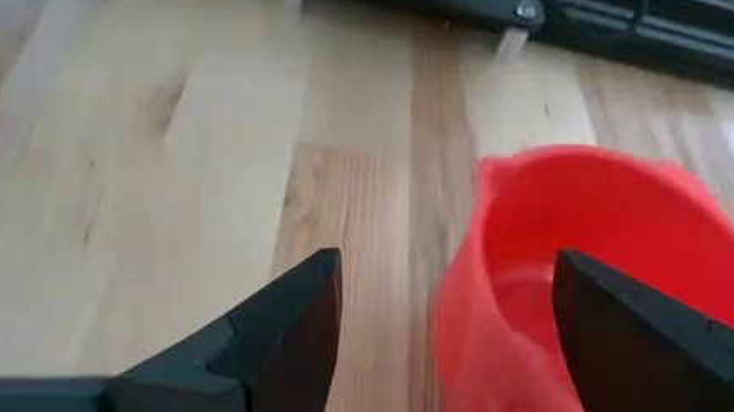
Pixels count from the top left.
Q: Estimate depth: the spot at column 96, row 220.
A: Its depth is about 16.6 centimetres.
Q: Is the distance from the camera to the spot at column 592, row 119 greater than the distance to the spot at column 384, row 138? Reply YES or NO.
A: YES
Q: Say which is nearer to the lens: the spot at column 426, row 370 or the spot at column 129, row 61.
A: The spot at column 426, row 370.
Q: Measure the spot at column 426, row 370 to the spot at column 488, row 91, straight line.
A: I'd say 13.6 centimetres.
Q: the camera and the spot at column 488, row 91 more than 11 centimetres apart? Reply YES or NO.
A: YES
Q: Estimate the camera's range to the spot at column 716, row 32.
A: Estimated at 31.7 centimetres.
